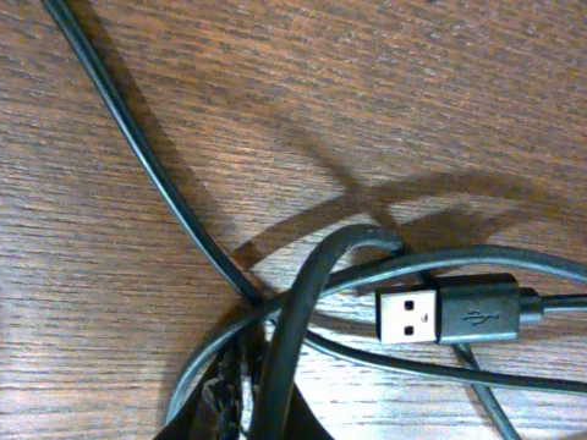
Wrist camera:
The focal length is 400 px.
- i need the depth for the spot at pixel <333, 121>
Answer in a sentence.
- The spot at pixel <333, 121> appears at a camera distance of 8.2 centimeters.
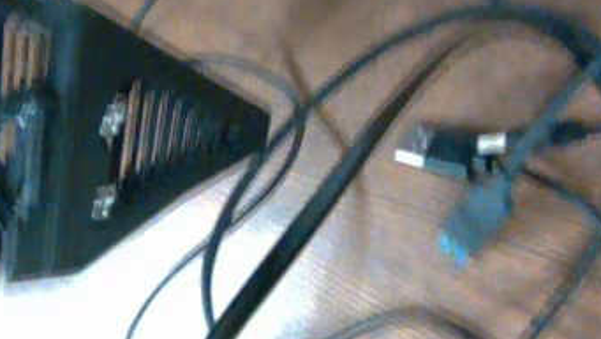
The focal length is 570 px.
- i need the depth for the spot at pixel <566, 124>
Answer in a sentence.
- The spot at pixel <566, 124> appears at a camera distance of 19.8 centimeters.
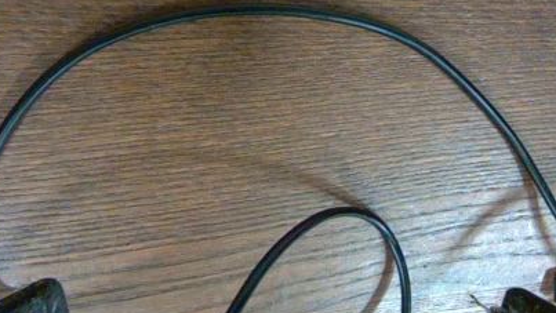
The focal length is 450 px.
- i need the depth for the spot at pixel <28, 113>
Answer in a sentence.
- The spot at pixel <28, 113> appears at a camera distance of 13.0 centimeters.
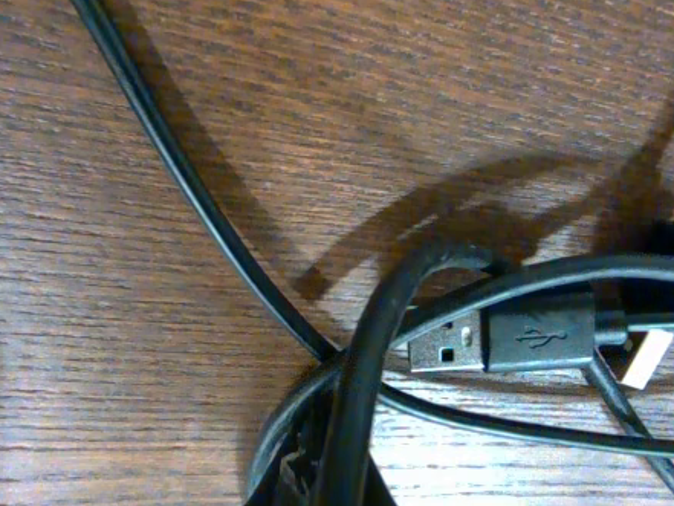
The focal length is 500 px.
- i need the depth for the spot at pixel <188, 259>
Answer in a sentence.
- The spot at pixel <188, 259> appears at a camera distance of 8.1 centimeters.
